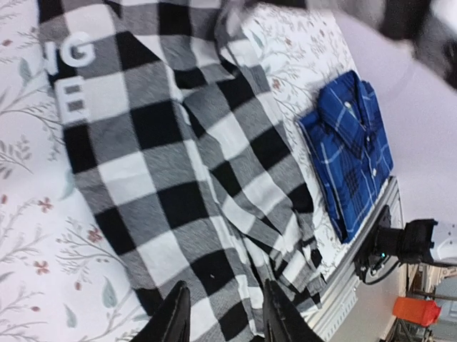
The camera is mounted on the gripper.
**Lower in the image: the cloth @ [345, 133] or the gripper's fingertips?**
the gripper's fingertips

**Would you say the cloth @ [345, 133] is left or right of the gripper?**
right

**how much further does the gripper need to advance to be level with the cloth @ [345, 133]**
approx. 26.5cm

